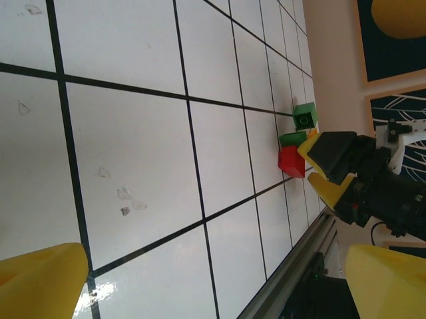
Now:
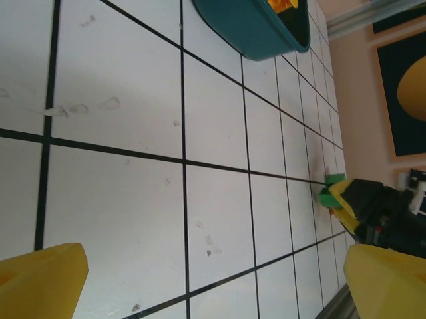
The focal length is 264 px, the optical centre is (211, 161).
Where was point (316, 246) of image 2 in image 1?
[283, 185]
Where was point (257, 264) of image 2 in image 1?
[206, 214]
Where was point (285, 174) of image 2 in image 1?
[241, 103]
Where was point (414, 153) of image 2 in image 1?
[386, 77]
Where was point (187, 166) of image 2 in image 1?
[68, 84]
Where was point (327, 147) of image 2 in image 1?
[294, 74]
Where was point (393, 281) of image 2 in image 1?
on the gripper
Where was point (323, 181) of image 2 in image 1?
[290, 112]
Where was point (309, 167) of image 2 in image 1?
[273, 96]
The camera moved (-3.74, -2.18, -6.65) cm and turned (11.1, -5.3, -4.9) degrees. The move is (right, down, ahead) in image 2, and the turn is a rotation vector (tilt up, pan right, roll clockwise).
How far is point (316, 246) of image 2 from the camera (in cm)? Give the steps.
In image 1: (283, 185)
Lens distortion: small
Corrected for the turn = (283, 185) rotated by (-11.1, 5.3, 4.9) degrees = (309, 247)
Shift in x = 309 - 316 = -7 px, too small to triangulate
Estimated depth: about 42.0 cm
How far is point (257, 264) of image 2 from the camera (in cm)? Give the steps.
In image 1: (206, 214)
Lens distortion: small
Corrected for the turn = (206, 214) rotated by (-11.1, 5.3, 4.9) degrees = (224, 271)
Shift in x = 224 - 257 = -33 px
Pixels from centre = 224 - 211 = 13 px
Depth = (focal length * move right - pixels from centre * move ahead) / shift = (264 * (-3.74) - 13 * (-6.65)) / (-33) = (-987.36 - (-86.45)) / (-33) = -900.91 / (-33) = 27.3 cm
